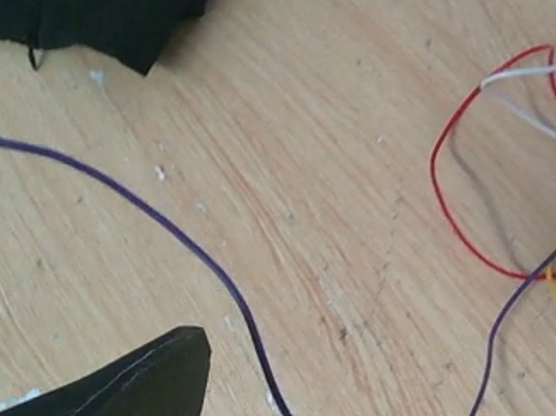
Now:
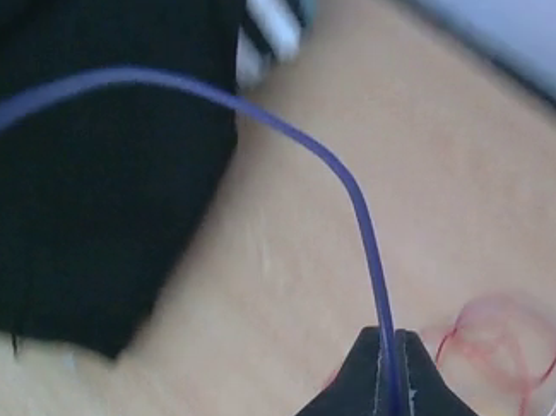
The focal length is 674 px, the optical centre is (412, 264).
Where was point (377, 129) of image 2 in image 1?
out of view
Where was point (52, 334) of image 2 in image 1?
[66, 30]
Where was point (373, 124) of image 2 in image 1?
out of view
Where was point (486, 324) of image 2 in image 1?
out of view
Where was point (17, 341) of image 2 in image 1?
[37, 48]
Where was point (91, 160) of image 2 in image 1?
out of view
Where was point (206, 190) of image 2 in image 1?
out of view
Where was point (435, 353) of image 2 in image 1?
out of view
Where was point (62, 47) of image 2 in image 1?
out of view
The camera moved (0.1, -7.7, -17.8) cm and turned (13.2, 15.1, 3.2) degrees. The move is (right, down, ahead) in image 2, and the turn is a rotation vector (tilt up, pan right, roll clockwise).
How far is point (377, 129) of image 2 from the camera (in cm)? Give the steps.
Same point in image 1: out of view, so can't triangulate
Depth ≈ 53.8 cm
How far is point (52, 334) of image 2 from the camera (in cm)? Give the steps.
Same point in image 1: (66, 30)
Lens distortion: small
Without the rotation = (66, 30) rotated by (-13.2, -15.1, -3.2) degrees = (-183, 193)
Parallax in x = -183 − 52 = -235 px
Pixels from centre = -183 − 412 = -595 px
Depth = (focal length × move right − pixels from centre × move ahead) ÷ parallax = (674 × 0.1 − (-595) × (-17.8)) ÷ (-235) = (67.4 − 10591) ÷ (-235) = -10523.6 ÷ (-235) = 44.8 cm
